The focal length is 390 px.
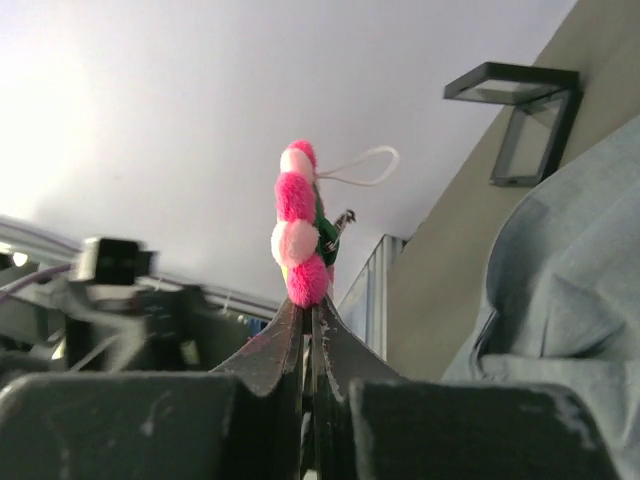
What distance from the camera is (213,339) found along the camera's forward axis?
289 mm

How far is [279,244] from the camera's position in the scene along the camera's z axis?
0.124m

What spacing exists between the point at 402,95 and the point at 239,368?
1.391 ft

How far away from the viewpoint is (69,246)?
746 millimetres

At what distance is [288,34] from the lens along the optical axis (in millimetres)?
409

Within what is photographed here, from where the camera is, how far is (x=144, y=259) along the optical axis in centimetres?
35.1

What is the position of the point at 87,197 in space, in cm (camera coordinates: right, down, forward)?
(-38.7, -7.6, 64.7)

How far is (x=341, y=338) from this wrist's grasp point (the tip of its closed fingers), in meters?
0.053

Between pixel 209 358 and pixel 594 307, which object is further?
pixel 209 358

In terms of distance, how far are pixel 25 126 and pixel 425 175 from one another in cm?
56.5

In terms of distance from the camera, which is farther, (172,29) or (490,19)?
(172,29)

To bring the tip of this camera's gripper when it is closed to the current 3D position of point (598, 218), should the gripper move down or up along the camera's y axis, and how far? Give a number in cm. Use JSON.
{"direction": "up", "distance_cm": 3.3}

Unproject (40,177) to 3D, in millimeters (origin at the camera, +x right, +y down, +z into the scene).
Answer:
(-451, -106, 626)

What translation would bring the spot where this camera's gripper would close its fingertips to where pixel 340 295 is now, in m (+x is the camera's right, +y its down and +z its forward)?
(0.044, 0.082, 0.617)

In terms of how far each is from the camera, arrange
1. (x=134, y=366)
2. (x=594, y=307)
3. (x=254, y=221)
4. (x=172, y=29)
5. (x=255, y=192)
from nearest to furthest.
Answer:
(x=594, y=307) < (x=134, y=366) < (x=172, y=29) < (x=255, y=192) < (x=254, y=221)

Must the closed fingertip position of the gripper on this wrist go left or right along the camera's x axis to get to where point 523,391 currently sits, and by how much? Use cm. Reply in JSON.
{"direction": "right", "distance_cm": 2.1}

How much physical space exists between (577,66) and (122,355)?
357 mm

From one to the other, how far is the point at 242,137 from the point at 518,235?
372 mm

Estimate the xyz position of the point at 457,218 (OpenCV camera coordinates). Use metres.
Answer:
(0.140, -0.025, 0.398)

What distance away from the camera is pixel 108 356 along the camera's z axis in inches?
9.16

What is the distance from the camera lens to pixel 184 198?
2.025 ft

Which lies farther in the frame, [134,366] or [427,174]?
[427,174]

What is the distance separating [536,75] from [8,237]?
874 mm

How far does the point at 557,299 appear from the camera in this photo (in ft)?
0.659

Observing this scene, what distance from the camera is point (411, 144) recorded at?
48.6 cm

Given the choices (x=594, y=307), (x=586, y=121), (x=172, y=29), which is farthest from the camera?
(x=172, y=29)

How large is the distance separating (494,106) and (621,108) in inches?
8.09
